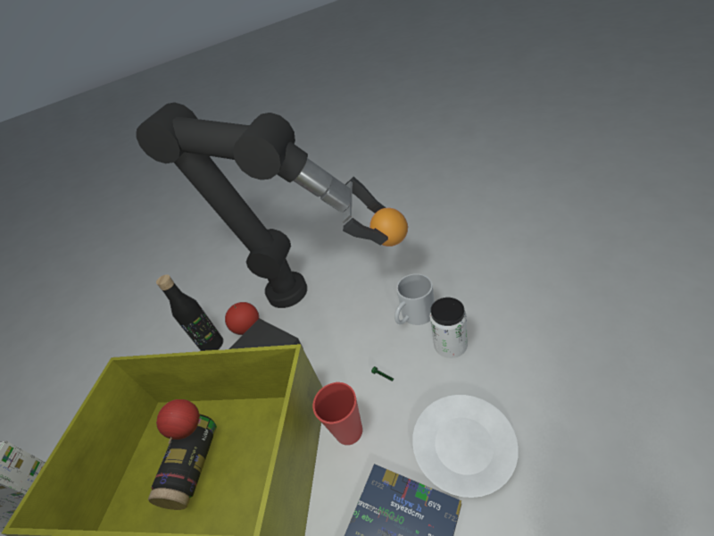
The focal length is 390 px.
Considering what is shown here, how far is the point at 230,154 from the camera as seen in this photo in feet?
2.342

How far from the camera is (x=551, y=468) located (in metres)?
0.631

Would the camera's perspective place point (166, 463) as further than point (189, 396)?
No

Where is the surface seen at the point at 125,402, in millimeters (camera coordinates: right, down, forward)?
(-470, 272, 800)

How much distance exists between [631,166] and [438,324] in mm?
858

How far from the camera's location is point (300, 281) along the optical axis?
1.038 metres

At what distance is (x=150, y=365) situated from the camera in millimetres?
783

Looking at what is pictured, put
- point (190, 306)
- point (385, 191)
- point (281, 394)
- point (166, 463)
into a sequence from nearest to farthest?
point (166, 463) < point (281, 394) < point (190, 306) < point (385, 191)

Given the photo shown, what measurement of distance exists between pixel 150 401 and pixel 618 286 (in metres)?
1.054

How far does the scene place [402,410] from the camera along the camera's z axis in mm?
755

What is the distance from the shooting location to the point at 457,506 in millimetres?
607

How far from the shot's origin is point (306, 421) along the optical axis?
695 mm

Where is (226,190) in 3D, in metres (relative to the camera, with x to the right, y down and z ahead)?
(-0.279, -0.165, 0.843)

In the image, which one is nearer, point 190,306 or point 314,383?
point 314,383

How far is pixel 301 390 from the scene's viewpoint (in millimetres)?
685

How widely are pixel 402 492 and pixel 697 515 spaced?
1.349 feet

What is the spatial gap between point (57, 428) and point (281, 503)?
2.185ft

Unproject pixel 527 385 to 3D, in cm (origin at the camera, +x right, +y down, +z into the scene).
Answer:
(32.0, 22.0, 73.9)

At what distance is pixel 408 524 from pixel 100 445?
1.884 feet

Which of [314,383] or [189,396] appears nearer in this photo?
[314,383]

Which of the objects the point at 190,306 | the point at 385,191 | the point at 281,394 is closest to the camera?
the point at 281,394

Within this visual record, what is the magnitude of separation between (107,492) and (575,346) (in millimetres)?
936

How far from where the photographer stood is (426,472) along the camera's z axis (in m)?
0.651
